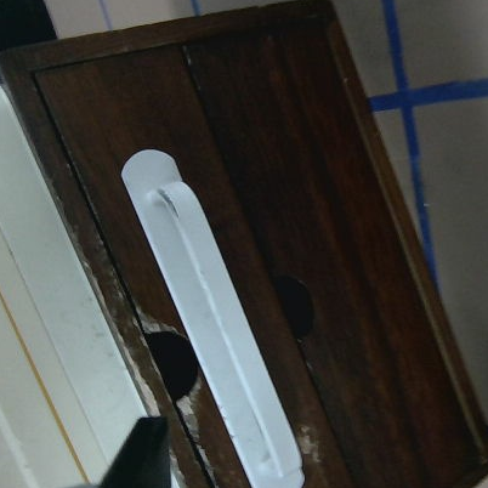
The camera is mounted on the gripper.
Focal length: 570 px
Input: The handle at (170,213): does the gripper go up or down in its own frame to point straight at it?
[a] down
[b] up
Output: [b]
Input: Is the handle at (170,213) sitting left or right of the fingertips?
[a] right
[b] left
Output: [b]
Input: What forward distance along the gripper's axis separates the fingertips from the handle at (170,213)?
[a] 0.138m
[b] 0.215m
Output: [a]
